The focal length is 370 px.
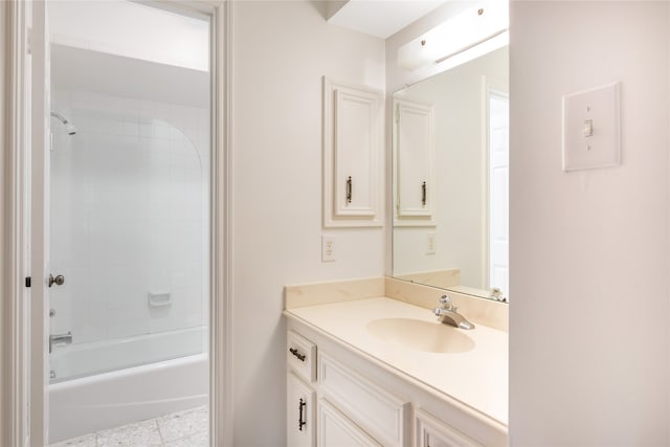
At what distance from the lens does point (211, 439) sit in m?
1.46

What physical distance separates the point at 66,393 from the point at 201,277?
4.01ft

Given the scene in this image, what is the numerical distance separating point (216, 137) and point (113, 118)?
1.73 meters

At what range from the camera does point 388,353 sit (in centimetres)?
107

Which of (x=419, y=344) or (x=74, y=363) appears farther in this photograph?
(x=74, y=363)

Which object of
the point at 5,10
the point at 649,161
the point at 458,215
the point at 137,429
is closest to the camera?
the point at 649,161

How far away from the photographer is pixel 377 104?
6.01 ft

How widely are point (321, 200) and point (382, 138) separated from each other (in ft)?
1.58

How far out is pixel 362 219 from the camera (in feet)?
5.86

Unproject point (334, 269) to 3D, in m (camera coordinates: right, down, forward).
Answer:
(0.00, 0.22, 1.72)

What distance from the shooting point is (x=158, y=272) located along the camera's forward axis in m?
2.89

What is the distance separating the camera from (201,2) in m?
1.40

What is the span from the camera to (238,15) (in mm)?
1479

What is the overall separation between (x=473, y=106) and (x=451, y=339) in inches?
35.7

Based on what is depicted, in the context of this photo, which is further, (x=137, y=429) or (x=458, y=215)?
(x=137, y=429)

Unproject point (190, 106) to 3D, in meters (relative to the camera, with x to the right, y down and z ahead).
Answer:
(-1.13, -0.91, 2.84)

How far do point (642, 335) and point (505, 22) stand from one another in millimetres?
1213

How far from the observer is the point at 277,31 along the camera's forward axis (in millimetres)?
1568

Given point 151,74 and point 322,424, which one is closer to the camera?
point 322,424

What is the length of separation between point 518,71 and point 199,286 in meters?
2.91

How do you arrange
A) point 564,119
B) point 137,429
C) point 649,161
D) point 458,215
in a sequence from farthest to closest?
point 137,429
point 458,215
point 564,119
point 649,161

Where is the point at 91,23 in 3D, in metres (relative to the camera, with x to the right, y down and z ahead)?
(-1.27, -1.04, 1.90)

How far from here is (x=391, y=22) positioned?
1697 millimetres
